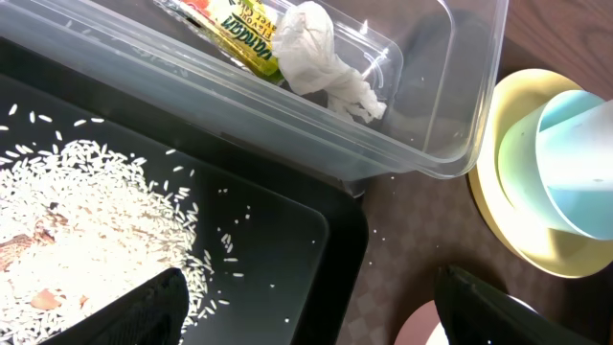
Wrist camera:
I need to move sideways to line up with the black tray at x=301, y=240, and the move is 0.5 cm left.
In the pointing direction, the distance still to close between the jaws and the black tray is 9.9 cm.
